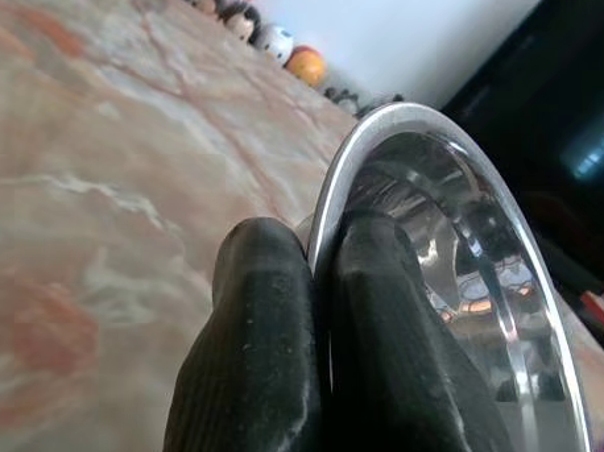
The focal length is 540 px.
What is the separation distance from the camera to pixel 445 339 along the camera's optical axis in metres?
0.066

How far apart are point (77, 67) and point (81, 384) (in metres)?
0.263

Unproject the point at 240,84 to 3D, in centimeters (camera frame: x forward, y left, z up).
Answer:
(59.6, 6.9, 15.8)

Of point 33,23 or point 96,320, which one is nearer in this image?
point 96,320

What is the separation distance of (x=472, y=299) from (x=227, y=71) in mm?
472

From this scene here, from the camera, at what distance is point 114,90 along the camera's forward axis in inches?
15.13

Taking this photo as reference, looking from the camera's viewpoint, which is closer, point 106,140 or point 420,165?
point 420,165

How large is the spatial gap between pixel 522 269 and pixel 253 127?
0.364 meters

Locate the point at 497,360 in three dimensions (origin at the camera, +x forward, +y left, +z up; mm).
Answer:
(198, -70, -49)

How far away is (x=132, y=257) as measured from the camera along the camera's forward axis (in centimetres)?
26.0

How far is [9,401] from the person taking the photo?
0.168 metres

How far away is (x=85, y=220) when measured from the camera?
25.7 cm

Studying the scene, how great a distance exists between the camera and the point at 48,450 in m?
0.165

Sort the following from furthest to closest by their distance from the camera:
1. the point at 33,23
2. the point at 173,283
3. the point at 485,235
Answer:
the point at 33,23 → the point at 173,283 → the point at 485,235

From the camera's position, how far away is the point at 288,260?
0.080 metres

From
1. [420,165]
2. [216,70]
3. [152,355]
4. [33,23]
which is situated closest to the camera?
[420,165]

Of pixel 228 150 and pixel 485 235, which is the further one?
pixel 228 150

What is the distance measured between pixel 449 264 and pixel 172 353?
4.78 inches

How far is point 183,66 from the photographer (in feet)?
1.711

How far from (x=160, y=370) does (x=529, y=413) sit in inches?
5.55

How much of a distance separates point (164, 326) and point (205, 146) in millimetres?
204

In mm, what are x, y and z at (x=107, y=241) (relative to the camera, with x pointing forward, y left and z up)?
(256, 95, -8)

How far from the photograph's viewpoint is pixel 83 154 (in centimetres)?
29.9
